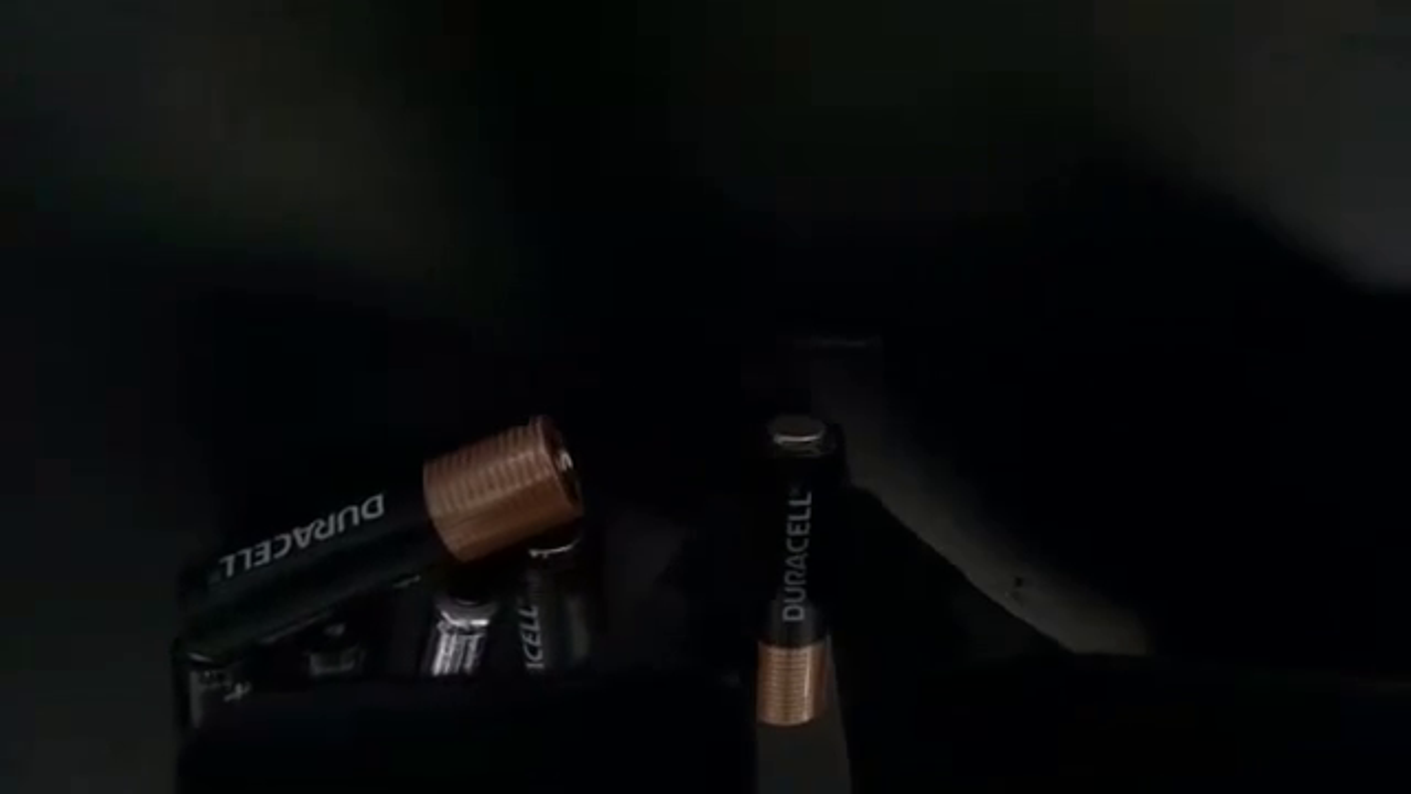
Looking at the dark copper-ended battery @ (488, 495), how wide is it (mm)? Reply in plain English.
The dark copper-ended battery @ (488, 495) has a width of 12mm.
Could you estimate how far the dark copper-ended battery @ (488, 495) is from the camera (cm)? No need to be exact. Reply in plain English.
Measured from the camera, the dark copper-ended battery @ (488, 495) is 9cm away.
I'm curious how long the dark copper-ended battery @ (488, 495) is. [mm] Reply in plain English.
End to end, the dark copper-ended battery @ (488, 495) spans about 50mm.
